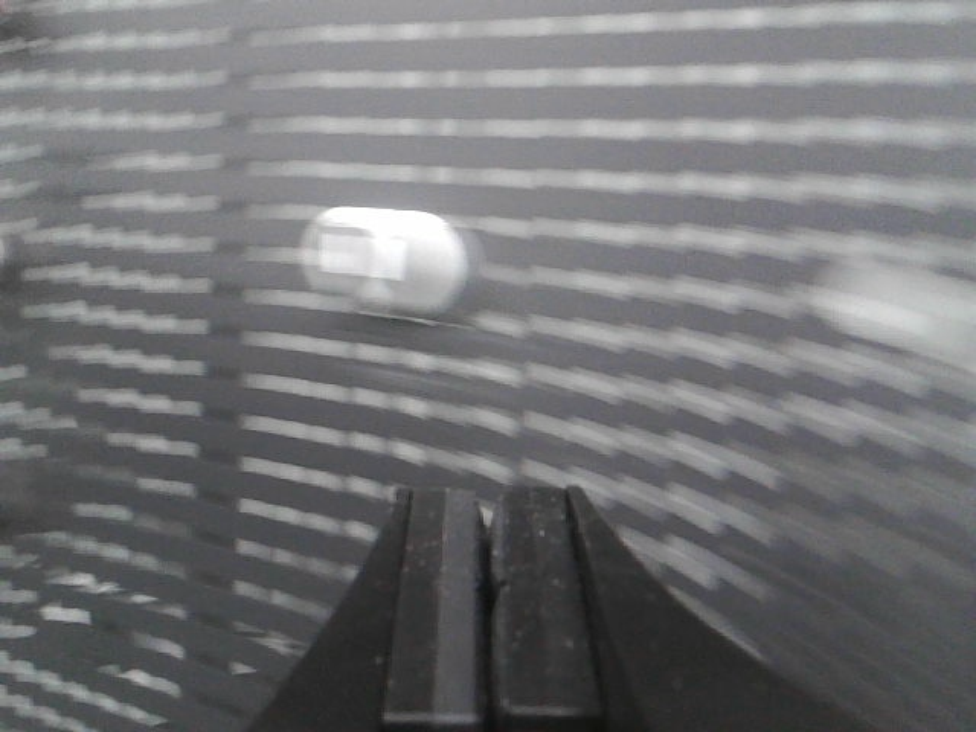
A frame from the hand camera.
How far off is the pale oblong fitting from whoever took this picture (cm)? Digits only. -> 23.1
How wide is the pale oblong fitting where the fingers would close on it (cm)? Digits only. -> 3.6
